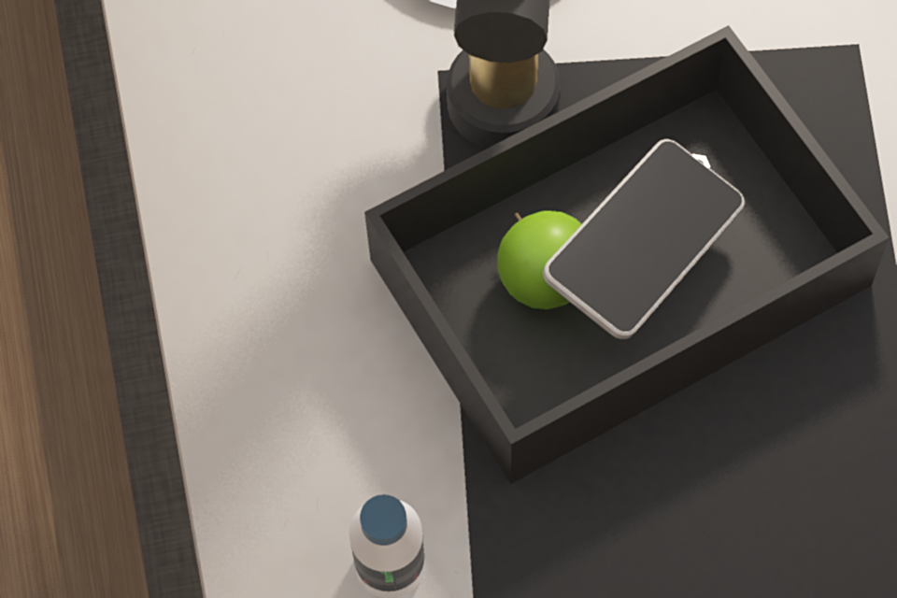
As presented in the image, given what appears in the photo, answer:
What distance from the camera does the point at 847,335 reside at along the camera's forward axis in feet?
4.916

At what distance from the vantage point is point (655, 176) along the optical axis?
1.491 meters

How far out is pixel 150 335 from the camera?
2.279 meters

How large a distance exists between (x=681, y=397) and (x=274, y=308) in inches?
11.70

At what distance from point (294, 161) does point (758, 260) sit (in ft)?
1.143

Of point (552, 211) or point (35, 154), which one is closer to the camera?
point (552, 211)

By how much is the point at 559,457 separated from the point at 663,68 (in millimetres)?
288

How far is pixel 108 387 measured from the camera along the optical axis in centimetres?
218.1

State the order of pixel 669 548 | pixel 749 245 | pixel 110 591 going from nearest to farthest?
1. pixel 669 548
2. pixel 749 245
3. pixel 110 591

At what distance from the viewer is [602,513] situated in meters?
1.445

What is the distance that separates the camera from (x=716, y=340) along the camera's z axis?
1434 mm

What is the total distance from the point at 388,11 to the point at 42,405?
40.2 cm

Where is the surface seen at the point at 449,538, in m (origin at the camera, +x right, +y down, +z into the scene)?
(0.001, 0.163, 1.440)

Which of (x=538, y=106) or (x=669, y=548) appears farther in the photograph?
(x=538, y=106)

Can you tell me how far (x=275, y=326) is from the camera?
59.53 inches

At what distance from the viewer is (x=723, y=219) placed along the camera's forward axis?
1486 millimetres

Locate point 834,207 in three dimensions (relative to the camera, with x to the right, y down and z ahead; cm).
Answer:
(27.2, -6.4, 148.8)
